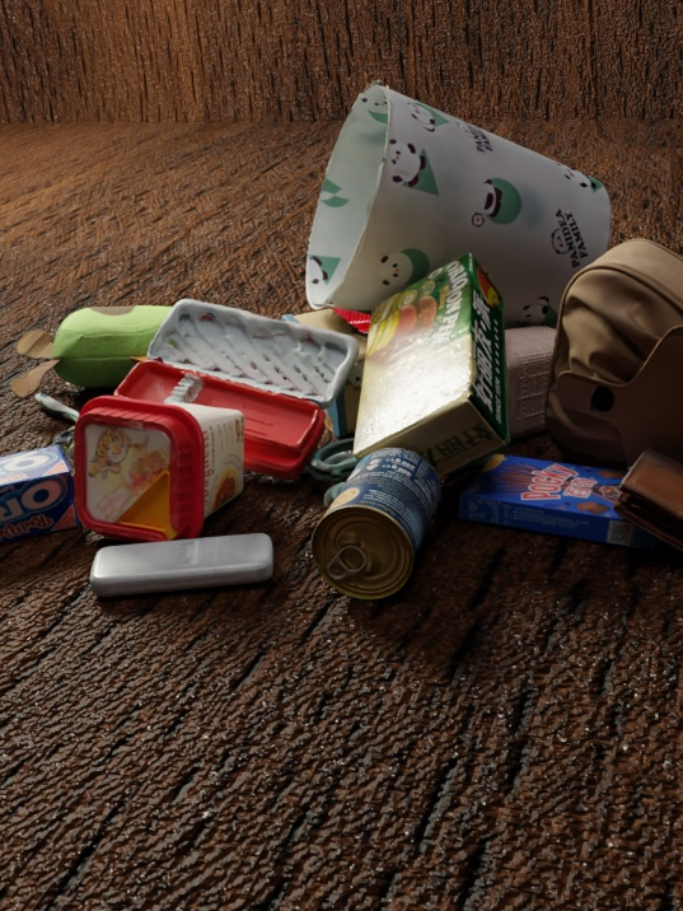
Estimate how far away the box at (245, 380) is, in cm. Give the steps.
Edge pixels: (155, 332), (327, 430)
Real size ~ 18.1 cm
Size in pixels = sqrt((327 - 155)**2 + (430 - 332)**2) = 198 px
Focal length ~ 1170 px
Depth = focal length * real size / size in pixels = 1170 * 18.1 / 198 = 107.0 cm
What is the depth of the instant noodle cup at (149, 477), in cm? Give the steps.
Edge pixels: (73, 467), (245, 468)
Real size ~ 14.1 cm
Size in pixels = sqrt((245 - 73)**2 + (468 - 467)**2) = 172 px
Depth = focal length * real size / size in pixels = 1170 * 14.1 / 172 = 95.9 cm
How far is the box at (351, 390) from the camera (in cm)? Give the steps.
Edge pixels: (299, 314), (352, 437)
Real size ~ 13.5 cm
Size in pixels = sqrt((352 - 299)**2 + (437 - 314)**2) = 134 px
Depth = focal length * real size / size in pixels = 1170 * 13.5 / 134 = 117.9 cm
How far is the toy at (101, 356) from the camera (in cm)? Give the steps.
Edge pixels: (17, 343), (161, 327)
Real size ~ 15.6 cm
Size in pixels = sqrt((161 - 17)**2 + (343 - 327)**2) = 145 px
Depth = focal length * real size / size in pixels = 1170 * 15.6 / 145 = 125.9 cm
